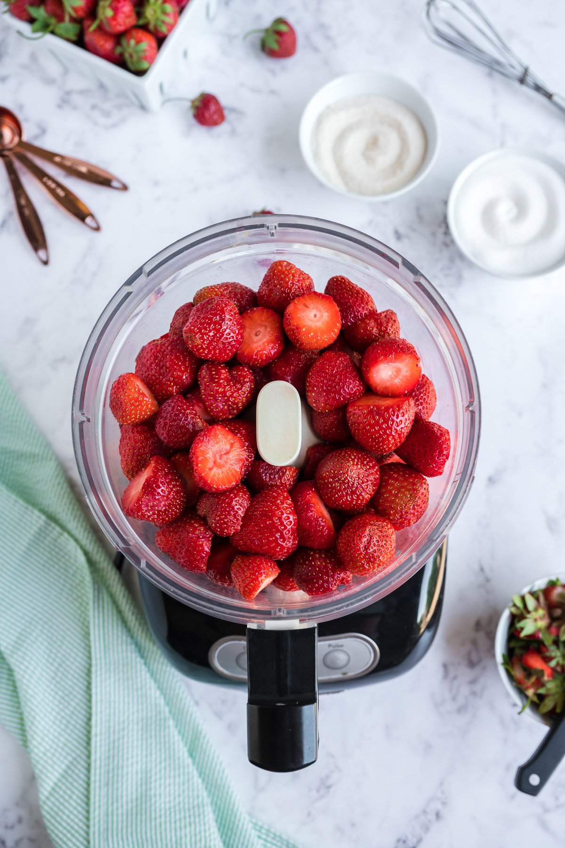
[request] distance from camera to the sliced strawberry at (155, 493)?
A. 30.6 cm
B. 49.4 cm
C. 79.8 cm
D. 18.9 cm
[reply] B
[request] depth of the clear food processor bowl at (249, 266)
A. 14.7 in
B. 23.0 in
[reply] B
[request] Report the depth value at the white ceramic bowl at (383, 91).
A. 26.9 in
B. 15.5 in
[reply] A
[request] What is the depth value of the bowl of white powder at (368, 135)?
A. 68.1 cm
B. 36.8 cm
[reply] A
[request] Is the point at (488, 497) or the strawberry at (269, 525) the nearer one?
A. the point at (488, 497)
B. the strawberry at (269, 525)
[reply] B
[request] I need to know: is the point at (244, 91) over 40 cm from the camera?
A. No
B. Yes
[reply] B
